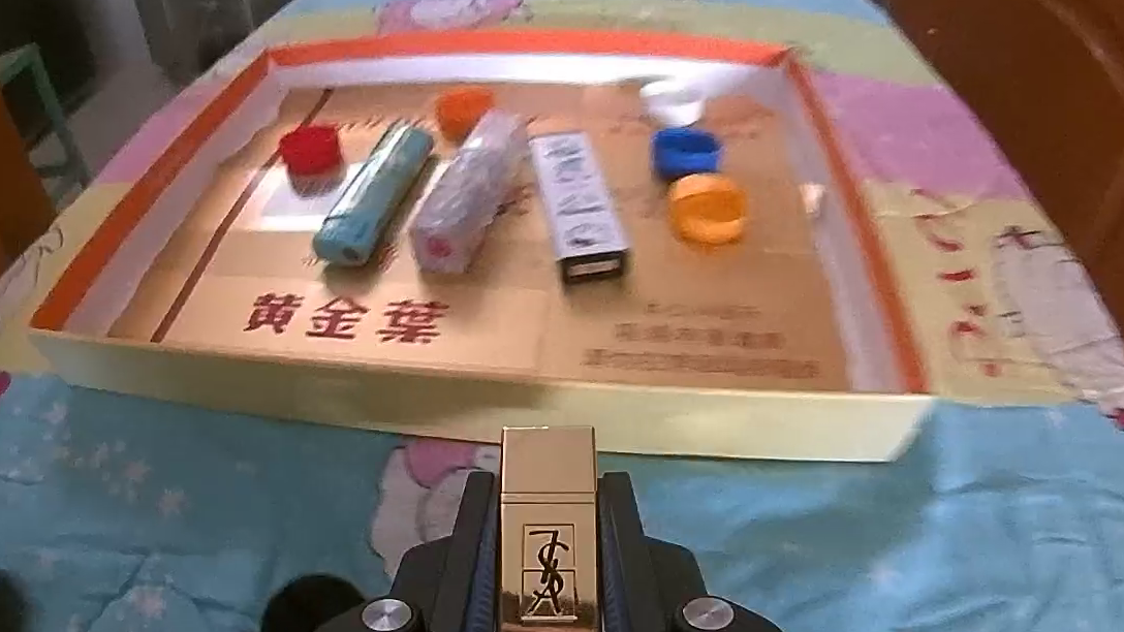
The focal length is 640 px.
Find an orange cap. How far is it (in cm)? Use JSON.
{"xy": [706, 203], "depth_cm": 23.4}
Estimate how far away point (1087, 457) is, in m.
0.16
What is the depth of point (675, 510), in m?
0.16
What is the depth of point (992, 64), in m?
0.61
